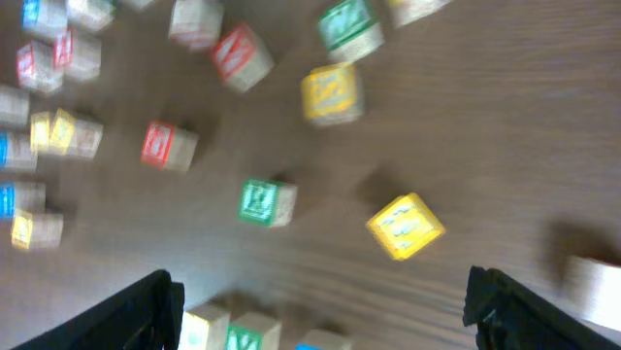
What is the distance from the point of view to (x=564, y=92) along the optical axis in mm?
198

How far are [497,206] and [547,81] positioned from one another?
0.286 feet

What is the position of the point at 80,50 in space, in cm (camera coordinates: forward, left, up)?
(33.9, 24.8, 13.5)

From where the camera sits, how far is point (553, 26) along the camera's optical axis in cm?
20.4

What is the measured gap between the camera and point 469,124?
217 mm

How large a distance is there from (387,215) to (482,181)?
0.232 ft

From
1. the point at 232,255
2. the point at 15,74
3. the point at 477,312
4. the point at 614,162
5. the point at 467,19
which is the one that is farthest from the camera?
the point at 15,74

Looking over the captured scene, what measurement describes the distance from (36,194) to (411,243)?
41.3cm

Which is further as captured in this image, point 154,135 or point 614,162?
point 154,135

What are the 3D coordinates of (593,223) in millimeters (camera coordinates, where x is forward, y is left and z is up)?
(188, -172, -29)

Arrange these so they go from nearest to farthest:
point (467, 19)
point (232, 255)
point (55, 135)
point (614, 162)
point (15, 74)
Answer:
point (614, 162)
point (467, 19)
point (232, 255)
point (55, 135)
point (15, 74)

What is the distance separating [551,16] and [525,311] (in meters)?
0.223

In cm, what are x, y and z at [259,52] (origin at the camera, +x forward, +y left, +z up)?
(28.2, 4.3, 10.9)

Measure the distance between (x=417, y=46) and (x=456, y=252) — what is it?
15.1 centimetres

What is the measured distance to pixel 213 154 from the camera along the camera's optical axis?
11.42 inches

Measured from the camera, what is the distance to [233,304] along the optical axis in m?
0.269

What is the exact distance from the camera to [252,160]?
0.275 m

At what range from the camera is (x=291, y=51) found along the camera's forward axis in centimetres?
27.1

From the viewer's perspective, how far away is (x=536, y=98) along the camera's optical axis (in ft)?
0.668

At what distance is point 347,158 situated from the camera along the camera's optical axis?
24.5 centimetres

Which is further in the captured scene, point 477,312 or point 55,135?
point 55,135

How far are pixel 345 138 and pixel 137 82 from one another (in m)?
0.239

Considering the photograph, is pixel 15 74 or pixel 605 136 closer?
pixel 605 136
